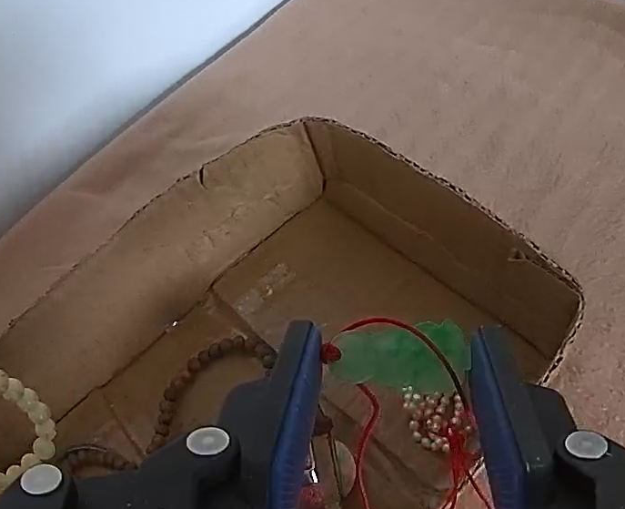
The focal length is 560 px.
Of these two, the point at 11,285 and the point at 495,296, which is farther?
the point at 11,285

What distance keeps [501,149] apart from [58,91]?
1.002 ft

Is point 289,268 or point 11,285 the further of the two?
point 11,285

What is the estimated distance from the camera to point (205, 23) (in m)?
0.42

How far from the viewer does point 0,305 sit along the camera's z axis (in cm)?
32.2

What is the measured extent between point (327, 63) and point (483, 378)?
33.4cm

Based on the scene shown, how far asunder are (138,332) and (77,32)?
22.1 cm

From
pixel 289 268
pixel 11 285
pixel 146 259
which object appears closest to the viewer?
pixel 146 259

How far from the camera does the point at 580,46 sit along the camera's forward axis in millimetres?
349

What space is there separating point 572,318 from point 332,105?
23.3cm

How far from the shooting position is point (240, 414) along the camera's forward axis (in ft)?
0.31

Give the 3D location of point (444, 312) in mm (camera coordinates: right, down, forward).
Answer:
(60, 27, 253)

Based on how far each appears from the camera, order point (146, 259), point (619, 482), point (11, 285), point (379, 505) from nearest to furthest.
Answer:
point (619, 482) < point (379, 505) < point (146, 259) < point (11, 285)

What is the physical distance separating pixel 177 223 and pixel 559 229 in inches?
7.55

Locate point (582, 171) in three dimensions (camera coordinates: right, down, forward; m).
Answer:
(0.151, -0.045, 0.287)

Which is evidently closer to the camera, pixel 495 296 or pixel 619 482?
pixel 619 482

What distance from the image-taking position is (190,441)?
85 mm

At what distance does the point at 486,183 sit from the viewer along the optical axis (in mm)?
297

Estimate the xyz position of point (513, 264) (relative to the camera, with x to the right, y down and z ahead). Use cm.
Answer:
(7.7, 0.5, 20.6)

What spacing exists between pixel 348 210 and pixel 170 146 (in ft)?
0.49

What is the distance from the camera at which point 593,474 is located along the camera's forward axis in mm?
71

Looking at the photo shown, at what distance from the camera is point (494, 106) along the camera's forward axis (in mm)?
331

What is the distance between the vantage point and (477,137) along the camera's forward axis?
31.9cm
